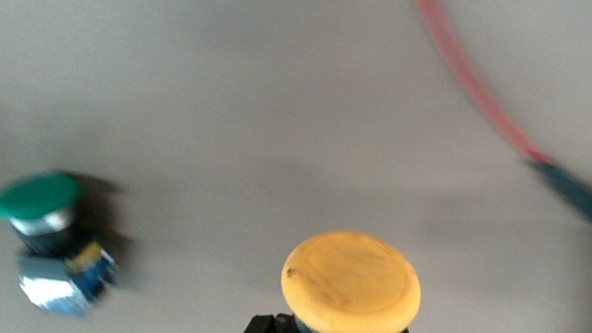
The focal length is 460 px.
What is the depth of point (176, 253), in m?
0.267
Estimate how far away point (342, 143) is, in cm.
21.7
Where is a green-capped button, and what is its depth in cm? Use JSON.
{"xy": [38, 202], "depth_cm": 23.4}
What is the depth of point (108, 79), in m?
0.224
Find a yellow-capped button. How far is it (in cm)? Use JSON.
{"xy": [351, 287], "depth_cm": 12.3}
